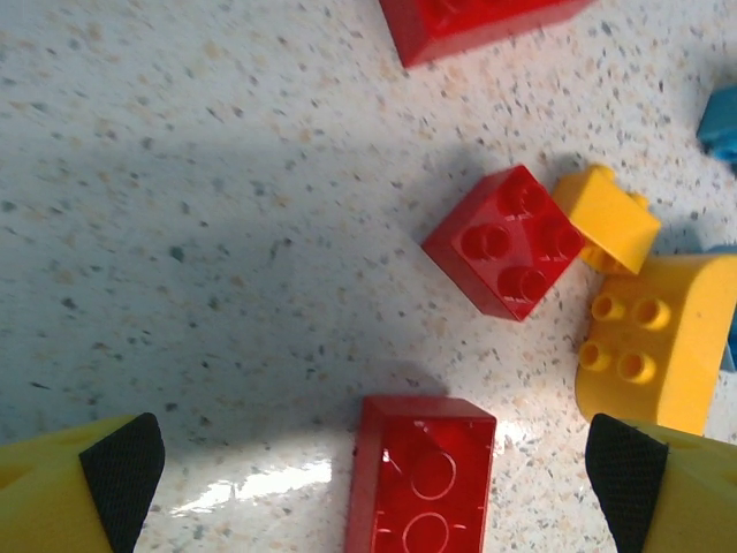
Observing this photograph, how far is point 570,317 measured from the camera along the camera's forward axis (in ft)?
0.490

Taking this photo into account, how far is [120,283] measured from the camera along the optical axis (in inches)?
4.41

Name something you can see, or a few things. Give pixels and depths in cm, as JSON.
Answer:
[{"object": "upturned red brick", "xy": [420, 472], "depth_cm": 11.1}, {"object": "worktop", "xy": [232, 230], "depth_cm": 11.9}]

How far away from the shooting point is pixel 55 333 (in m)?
0.108

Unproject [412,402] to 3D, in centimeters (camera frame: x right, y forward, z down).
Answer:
(1.2, 12.4, 3.5)

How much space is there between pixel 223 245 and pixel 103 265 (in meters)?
0.029

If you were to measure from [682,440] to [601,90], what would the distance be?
0.120 m

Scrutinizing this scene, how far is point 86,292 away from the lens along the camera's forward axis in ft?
0.361

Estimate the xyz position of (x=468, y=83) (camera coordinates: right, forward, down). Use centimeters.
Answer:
(3.1, 13.7, -5.9)

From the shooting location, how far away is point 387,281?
0.131 m

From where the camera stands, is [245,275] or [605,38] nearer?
[245,275]

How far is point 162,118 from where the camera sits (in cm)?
11.4

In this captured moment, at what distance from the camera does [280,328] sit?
12.3 centimetres

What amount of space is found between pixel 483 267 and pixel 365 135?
0.165 feet

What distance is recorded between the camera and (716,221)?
16.7 cm

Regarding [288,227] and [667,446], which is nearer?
[667,446]

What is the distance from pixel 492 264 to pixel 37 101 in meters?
0.119

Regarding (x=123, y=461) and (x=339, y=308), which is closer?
(x=123, y=461)
